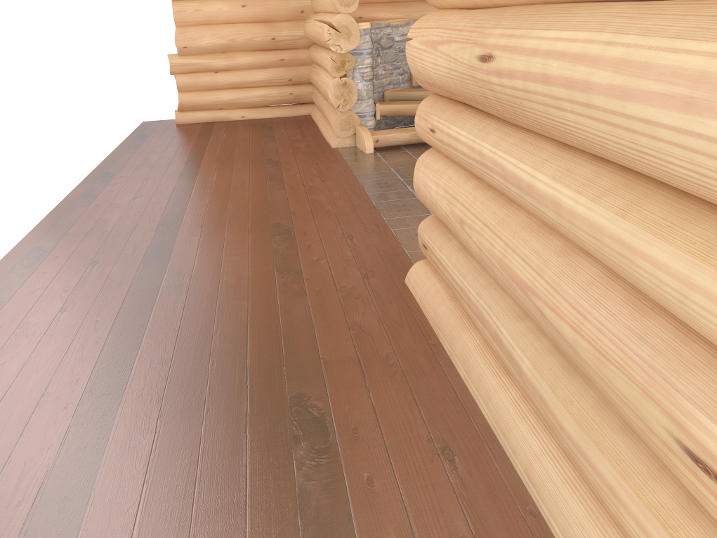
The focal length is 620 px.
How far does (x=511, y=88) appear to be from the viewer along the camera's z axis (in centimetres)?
217

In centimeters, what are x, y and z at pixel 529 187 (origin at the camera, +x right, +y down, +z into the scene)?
(60, -28, 217)

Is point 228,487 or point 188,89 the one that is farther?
point 188,89

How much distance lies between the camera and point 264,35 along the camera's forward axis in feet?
33.8

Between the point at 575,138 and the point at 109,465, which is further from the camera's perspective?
the point at 109,465

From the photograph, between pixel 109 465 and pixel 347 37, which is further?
pixel 347 37

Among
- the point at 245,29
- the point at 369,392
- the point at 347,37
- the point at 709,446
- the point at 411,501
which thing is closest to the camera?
the point at 709,446

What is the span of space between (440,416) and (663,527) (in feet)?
3.88

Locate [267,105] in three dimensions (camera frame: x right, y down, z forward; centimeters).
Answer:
(-159, -285, 1084)

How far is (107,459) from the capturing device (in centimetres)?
255

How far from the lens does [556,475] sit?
216cm

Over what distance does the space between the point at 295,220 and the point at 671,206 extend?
13.4 ft

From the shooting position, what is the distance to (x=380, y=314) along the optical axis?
3640 mm

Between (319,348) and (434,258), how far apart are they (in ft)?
2.80

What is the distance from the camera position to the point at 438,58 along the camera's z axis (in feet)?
9.85

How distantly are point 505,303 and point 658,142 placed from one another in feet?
4.51

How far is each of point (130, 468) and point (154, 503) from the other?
0.26m

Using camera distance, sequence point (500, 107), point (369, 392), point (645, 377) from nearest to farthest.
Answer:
point (645, 377) → point (500, 107) → point (369, 392)

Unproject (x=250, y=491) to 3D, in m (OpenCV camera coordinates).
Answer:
(-0.41, 0.83, 2.34)

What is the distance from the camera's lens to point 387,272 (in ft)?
13.8

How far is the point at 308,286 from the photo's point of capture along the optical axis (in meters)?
4.07

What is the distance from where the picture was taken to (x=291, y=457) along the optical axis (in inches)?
98.5

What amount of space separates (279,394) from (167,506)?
771mm
